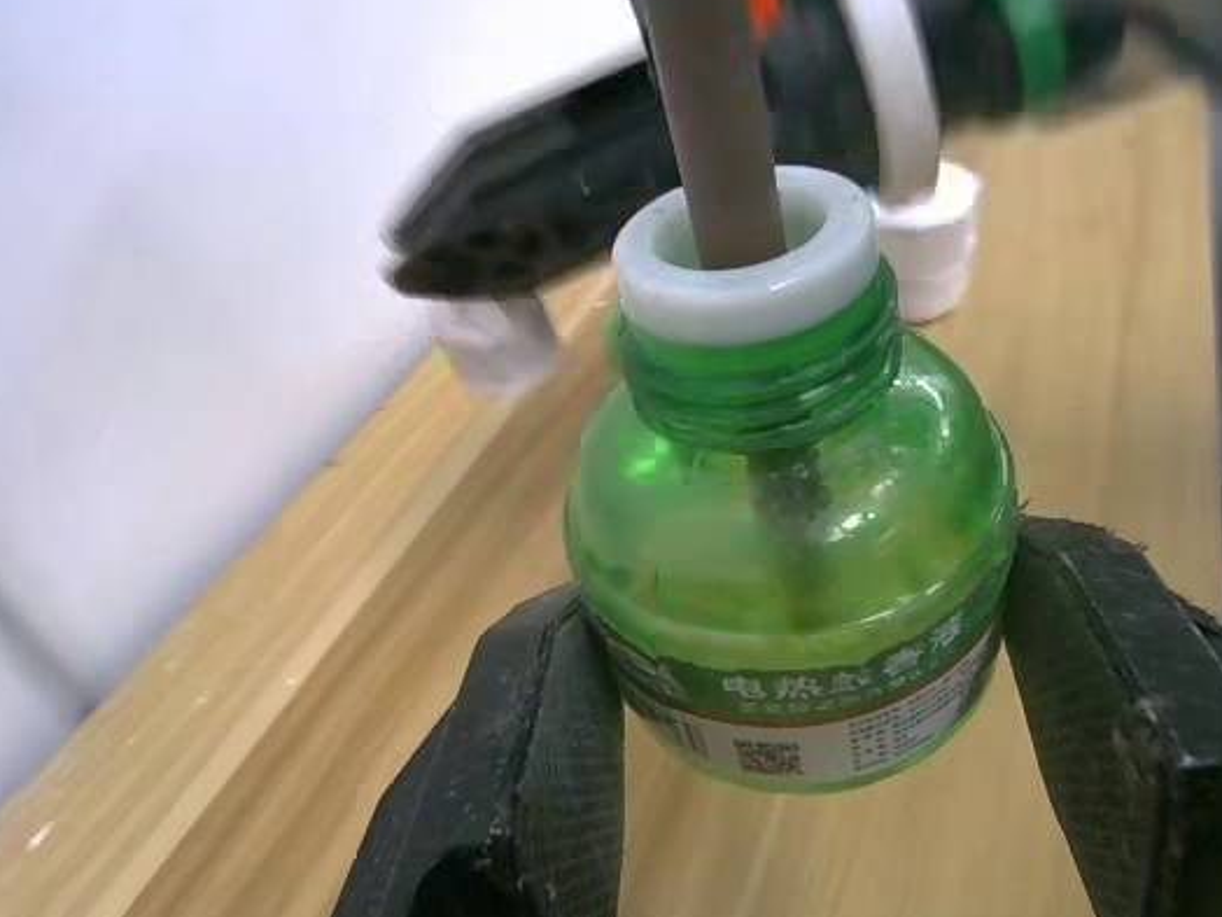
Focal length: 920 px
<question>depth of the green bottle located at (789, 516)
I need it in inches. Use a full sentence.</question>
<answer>The distance from the camera to the green bottle located at (789, 516) is 3.0 in.</answer>
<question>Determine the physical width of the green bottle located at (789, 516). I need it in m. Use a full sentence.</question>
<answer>The width of the green bottle located at (789, 516) is 0.041 m.</answer>
